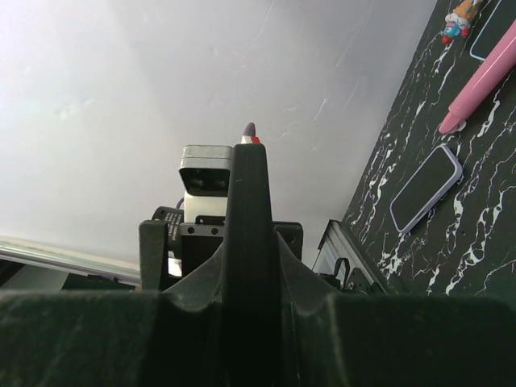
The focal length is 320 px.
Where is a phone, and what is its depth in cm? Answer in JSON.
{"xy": [439, 171], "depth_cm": 48.9}
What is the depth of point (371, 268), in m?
0.627
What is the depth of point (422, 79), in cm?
61.9
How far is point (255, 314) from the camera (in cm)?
6.7
